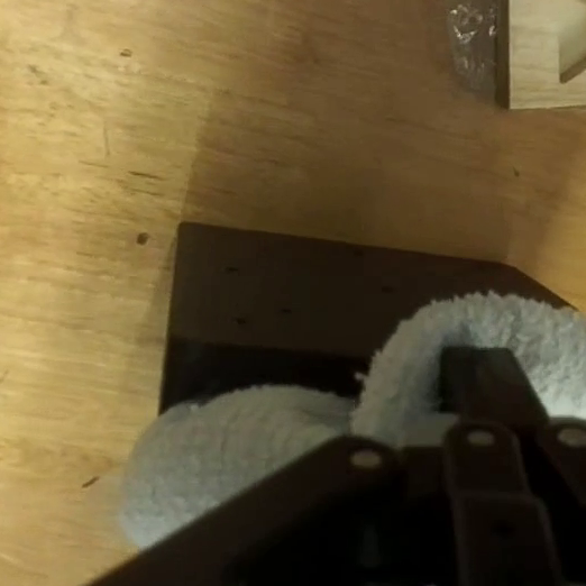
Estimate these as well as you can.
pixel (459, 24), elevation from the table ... 1.7 centimeters
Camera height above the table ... 31.5 centimeters
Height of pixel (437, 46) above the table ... 0.0 centimeters
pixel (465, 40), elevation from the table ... 1.6 centimeters
